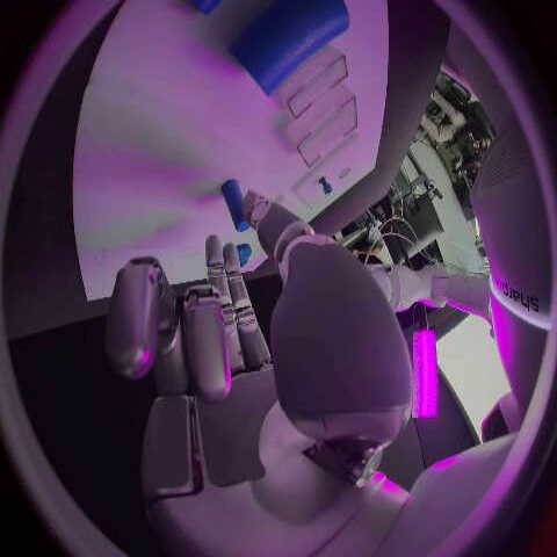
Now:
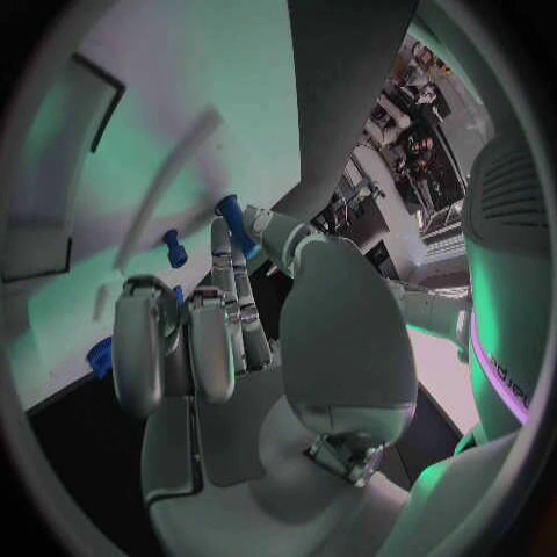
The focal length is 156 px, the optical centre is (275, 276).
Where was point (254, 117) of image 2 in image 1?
[365, 135]
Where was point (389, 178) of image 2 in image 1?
[446, 177]
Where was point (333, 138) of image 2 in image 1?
[395, 143]
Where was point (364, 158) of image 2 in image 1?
[421, 154]
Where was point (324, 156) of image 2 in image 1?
[389, 154]
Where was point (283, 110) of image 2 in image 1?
[375, 132]
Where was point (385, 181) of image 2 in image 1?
[442, 181]
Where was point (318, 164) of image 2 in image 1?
[385, 159]
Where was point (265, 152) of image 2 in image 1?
[364, 150]
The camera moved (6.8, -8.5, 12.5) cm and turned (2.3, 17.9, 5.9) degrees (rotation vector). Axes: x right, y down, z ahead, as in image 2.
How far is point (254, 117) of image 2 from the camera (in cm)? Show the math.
Match in image 1: (365, 135)
Lens distortion: too large to triangulate
Depth ≈ 7.8 cm
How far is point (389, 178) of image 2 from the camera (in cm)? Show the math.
Match in image 1: (446, 177)
Lens distortion: too large to triangulate
Depth ≈ 225.4 cm
